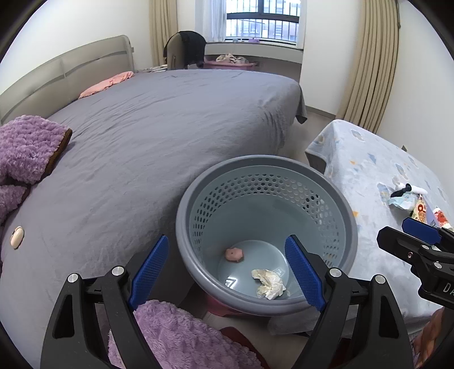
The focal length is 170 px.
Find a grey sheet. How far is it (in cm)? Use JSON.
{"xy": [156, 136], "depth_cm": 35.1}
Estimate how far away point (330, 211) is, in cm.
26.5
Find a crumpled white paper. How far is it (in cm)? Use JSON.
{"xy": [268, 284], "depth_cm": 36.1}
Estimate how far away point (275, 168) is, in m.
0.325
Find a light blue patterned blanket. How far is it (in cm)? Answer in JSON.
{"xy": [360, 159], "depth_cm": 36.5}
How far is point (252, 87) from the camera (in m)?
0.675
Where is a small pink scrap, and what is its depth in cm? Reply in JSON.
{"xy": [234, 255], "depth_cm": 42.4}
